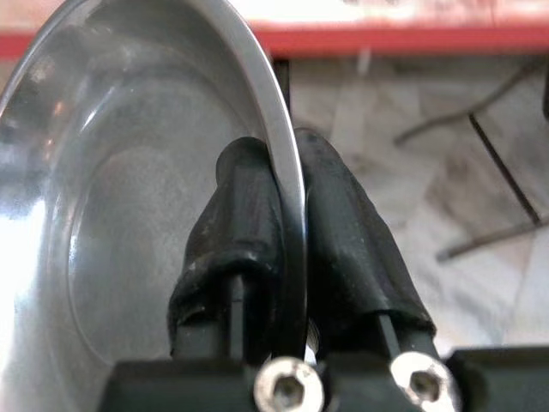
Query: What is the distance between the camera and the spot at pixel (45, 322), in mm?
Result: Around 163 mm.
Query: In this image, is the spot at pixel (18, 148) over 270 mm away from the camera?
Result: Nope.
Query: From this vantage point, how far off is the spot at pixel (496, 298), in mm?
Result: Around 832 mm.
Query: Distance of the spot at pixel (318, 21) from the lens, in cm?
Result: Around 20.5 cm.
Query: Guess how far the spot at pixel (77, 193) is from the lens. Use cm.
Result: Around 17.5 cm.
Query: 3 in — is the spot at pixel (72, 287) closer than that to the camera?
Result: Nope.
